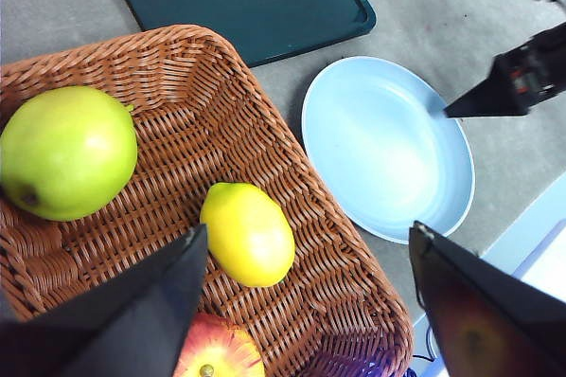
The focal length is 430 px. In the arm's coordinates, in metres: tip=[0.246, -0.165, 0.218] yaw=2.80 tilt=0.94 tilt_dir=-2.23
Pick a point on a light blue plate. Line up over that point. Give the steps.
Light blue plate: pixel (394, 161)
Spot straight below the gripper: (212, 311)
Offset right in the image ≈ 0.185 m
Offset up in the image ≈ 0.168 m
Image right, in the arm's axes = (cos(yaw), sin(yaw)) = (cos(2.80), sin(2.80)) = (-0.942, 0.335)
Image up, in the arm's axes = (-sin(yaw), cos(yaw)) = (-0.335, -0.942)
Move = offset right × image right + offset up × image up = 0.185 × (-0.942, 0.335) + 0.168 × (-0.335, -0.942) = (-0.231, -0.096) m
New position = tip + move = (0.246, -0.165) + (-0.231, -0.096) = (0.015, -0.261) m
Length of the move = √((-0.231)² + (-0.096)²) = 0.250 m
Already lined up (within 0.02 m)? 0.250 ≥ 0.02, so no
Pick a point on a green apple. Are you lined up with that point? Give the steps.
Green apple: pixel (68, 144)
Spot straight below the gripper: (212, 311)
Offset right in the image ≈ -0.092 m
Offset up in the image ≈ 0.079 m
Image right, in the arm's axes = (cos(yaw), sin(yaw)) = (cos(2.80), sin(2.80)) = (-0.942, 0.335)
Image up, in the arm's axes = (-sin(yaw), cos(yaw)) = (-0.335, -0.942)
Move = offset right × image right + offset up × image up = -0.092 × (-0.942, 0.335) + 0.079 × (-0.335, -0.942) = (0.060, -0.105) m
New position = tip + move = (0.246, -0.165) + (0.060, -0.105) = (0.306, -0.270) m
Length of the move = √(0.060² + (-0.105)²) = 0.121 m
Lined up (within 0.02 m)? 0.121 ≥ 0.02, so no
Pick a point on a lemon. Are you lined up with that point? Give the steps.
Lemon: pixel (251, 240)
Spot straight below the gripper: (212, 311)
Offset right in the image ≈ 0.020 m
Offset up in the image ≈ 0.044 m
Image right, in the arm's axes = (cos(yaw), sin(yaw)) = (cos(2.80), sin(2.80)) = (-0.942, 0.335)
Image up, in the arm's axes = (-sin(yaw), cos(yaw)) = (-0.335, -0.942)
Move = offset right × image right + offset up × image up = 0.020 × (-0.942, 0.335) + 0.044 × (-0.335, -0.942) = (-0.034, -0.035) m
New position = tip + move = (0.246, -0.165) + (-0.034, -0.035) = (0.212, -0.200) m
Length of the move = √((-0.034)² + (-0.035)²) = 0.049 m
Lined up (within 0.02 m)? 0.049 ≥ 0.02, so no
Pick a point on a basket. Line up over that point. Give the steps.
Basket: pixel (335, 319)
Spot straight below the gripper: (212, 311)
Offset right in the image ≈ 0.102 m
Offset up in the image ≈ 0.008 m
Image right, in the arm's axes = (cos(yaw), sin(yaw)) = (cos(2.80), sin(2.80)) = (-0.942, 0.335)
Image up, in the arm's axes = (-sin(yaw), cos(yaw)) = (-0.335, -0.942)
Move = offset right × image right + offset up × image up = 0.102 × (-0.942, 0.335) + 0.008 × (-0.335, -0.942) = (-0.099, 0.027) m
New position = tip + move = (0.246, -0.165) + (-0.099, 0.027) = (0.147, -0.138) m
Length of the move = √((-0.099)² + 0.027²) = 0.103 m
Already lined up (within 0.02 m)? 0.103 ≥ 0.02, so no
